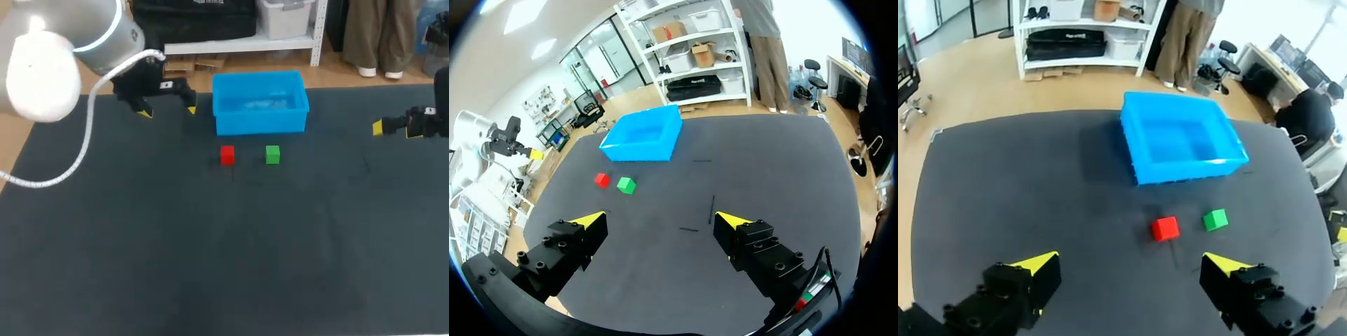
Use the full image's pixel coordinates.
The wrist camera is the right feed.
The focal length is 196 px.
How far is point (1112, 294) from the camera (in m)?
0.25
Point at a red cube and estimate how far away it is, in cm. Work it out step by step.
Location: (1166, 229)
Opposite edges: (1152, 231), (1179, 227)
Size in the image = √((1179 − 1152)² + (231 − 227)²) = 27 px
True size ≈ 4.1 cm
Depth = focal length × true size / size in the image = 196 × 4.1 / 27 = 29.8 cm
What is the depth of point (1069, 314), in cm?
21.8
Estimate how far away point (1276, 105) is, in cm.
197.4
